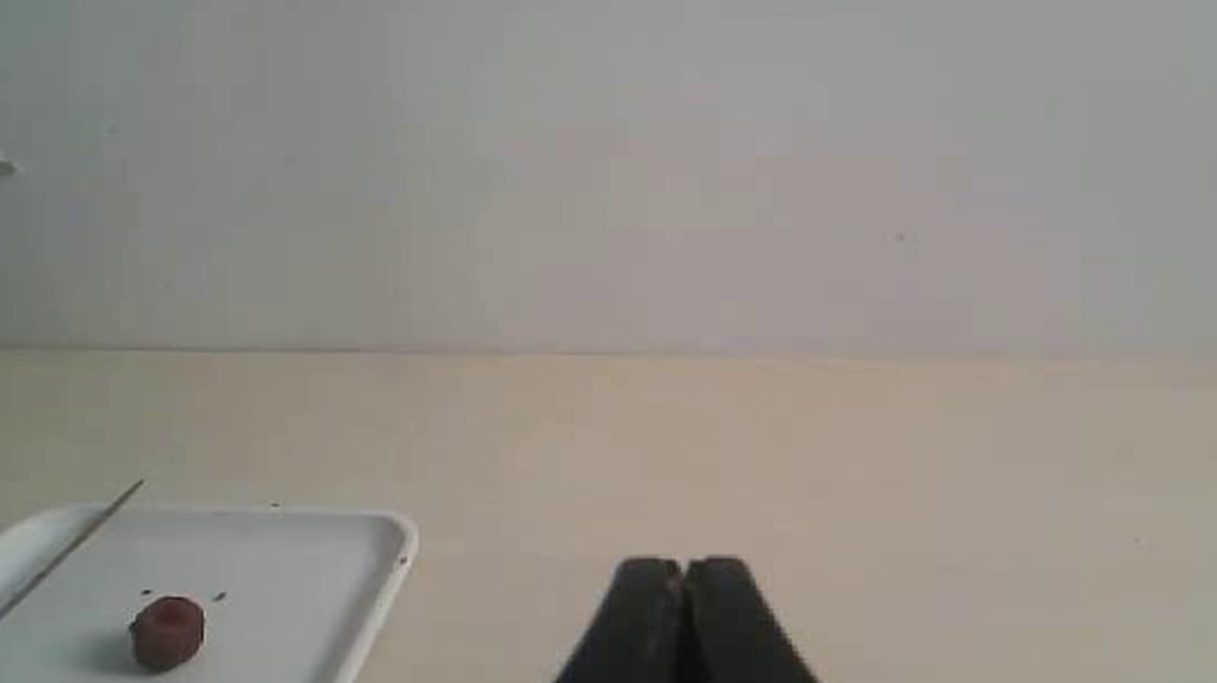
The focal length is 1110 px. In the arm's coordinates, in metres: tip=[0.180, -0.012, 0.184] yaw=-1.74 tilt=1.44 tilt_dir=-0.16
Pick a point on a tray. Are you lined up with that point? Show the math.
Tray: pixel (299, 598)
Going straight down, the gripper lands: below the picture
Gap right in the picture ~ -0.166 m
Gap up in the picture ~ 0.276 m
Picture right, in the arm's axes = (cos(yaw), sin(yaw)) = (cos(-1.74), sin(-1.74)) = (-0.168, -0.986)
Picture up, in the arm's axes = (-sin(yaw), cos(yaw)) = (0.986, -0.168)
Move = gap right * picture right + gap up * picture up = -0.166 * (-0.168, -0.986) + 0.276 * (0.986, -0.168) = (0.300, 0.117) m
Target = tip + move = (0.180, -0.012) + (0.300, 0.117) = (0.480, 0.105) m
Distance to move = sqrt(0.300**2 + 0.117**2) = 0.322 m
Lined up (within 0.02 m)? 0.322 >= 0.02, so no
